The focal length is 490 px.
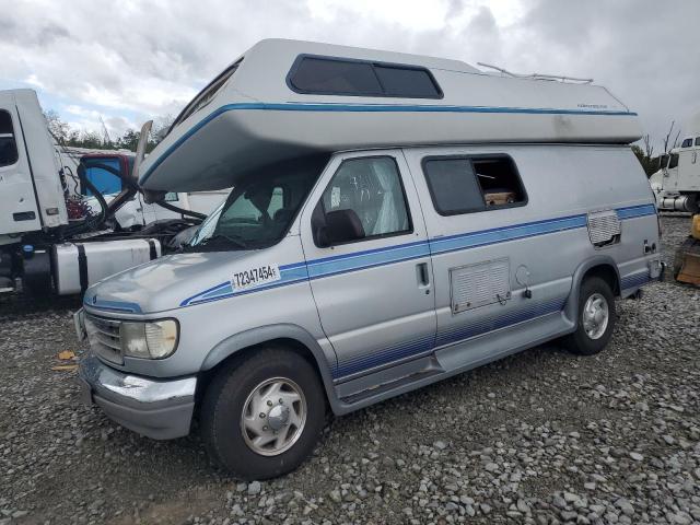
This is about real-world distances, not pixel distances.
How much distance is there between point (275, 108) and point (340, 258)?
3.50 ft

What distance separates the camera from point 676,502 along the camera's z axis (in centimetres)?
279

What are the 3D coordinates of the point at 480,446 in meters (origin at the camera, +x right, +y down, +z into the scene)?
(0.92, 1.30, 3.43)

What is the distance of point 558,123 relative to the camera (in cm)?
471

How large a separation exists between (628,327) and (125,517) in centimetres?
548

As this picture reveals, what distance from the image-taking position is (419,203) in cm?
371

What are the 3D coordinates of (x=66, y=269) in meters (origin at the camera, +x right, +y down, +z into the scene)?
(-4.28, 0.11, 7.34)

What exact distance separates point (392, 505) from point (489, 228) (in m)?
2.27

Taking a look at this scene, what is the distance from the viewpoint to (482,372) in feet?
15.3

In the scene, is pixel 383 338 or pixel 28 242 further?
pixel 28 242

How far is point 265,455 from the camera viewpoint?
3.07 meters

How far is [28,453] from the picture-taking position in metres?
3.68

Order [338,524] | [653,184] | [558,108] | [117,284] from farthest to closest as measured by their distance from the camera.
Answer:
[653,184]
[558,108]
[117,284]
[338,524]

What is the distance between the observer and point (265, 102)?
3119 millimetres

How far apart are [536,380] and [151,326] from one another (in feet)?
11.1

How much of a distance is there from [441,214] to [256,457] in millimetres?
2186

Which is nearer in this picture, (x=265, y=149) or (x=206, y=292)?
(x=206, y=292)

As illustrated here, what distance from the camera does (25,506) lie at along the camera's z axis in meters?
3.07

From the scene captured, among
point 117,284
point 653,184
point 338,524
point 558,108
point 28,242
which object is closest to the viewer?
point 338,524

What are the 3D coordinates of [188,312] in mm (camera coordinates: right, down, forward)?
(-933, 288, 2818)

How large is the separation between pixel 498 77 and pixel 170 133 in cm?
305

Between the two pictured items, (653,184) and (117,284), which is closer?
(117,284)

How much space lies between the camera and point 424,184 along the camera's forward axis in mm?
3777
